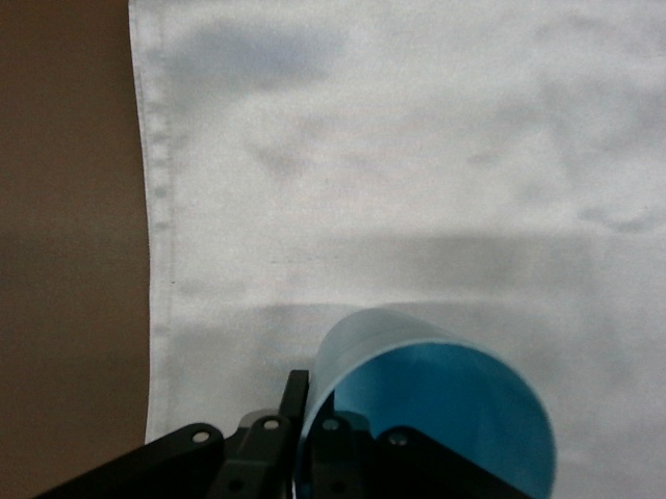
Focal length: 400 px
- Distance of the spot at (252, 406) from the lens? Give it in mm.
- The camera is 204 millimetres from the spot at (252, 406).
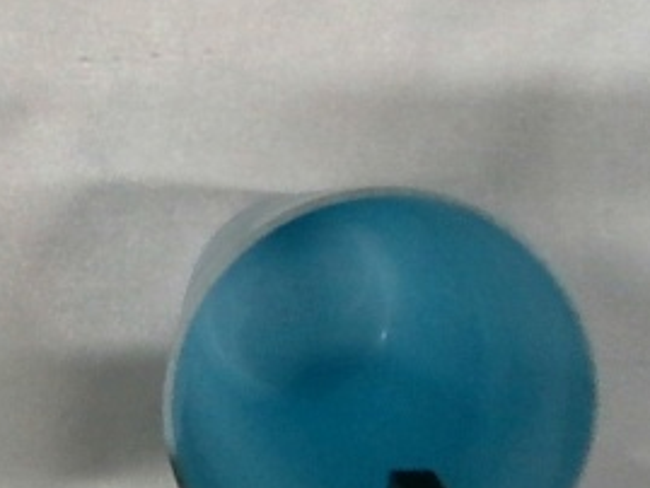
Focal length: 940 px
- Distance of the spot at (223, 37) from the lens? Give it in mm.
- The camera is 234 millimetres from the spot at (223, 37).
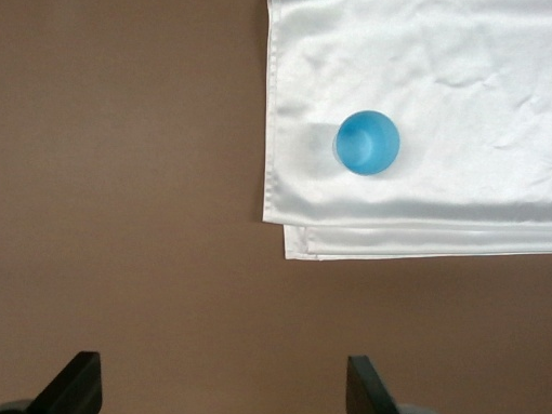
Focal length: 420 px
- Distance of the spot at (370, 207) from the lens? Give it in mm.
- The camera is 578 millimetres from the spot at (370, 207).
